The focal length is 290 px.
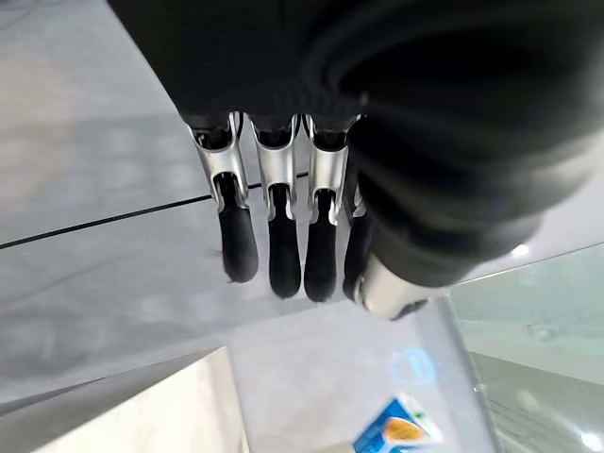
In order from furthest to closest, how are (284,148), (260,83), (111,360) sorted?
(111,360)
(284,148)
(260,83)

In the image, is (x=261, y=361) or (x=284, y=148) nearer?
(x=284, y=148)

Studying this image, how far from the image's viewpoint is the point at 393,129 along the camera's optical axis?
6.0 centimetres

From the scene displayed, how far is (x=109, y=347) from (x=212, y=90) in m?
0.382

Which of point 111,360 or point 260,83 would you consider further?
point 111,360

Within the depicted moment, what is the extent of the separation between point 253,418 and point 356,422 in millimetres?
125

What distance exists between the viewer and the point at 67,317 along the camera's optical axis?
0.344 meters

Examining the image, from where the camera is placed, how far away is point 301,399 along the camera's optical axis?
0.359 metres

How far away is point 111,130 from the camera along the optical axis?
39.5cm

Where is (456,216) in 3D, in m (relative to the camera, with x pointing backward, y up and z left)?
(-0.063, 0.006, -0.032)

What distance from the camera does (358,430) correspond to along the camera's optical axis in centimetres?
36.0

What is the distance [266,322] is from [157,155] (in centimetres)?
26.8

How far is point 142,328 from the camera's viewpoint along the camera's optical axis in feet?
1.155

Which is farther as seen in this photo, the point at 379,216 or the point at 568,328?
the point at 568,328

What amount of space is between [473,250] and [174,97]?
8.1cm

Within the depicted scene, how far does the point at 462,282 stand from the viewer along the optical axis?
0.405 metres

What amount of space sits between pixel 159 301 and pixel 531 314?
1.612ft

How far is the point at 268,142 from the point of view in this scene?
0.117 meters

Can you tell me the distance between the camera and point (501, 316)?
397 millimetres

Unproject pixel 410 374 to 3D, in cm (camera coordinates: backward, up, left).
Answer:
(-38.0, -16.6, -13.4)

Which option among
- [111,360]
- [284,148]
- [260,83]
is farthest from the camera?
[111,360]

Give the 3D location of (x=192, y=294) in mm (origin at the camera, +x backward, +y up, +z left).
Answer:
(-368, -62, 144)

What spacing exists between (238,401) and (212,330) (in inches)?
3.48
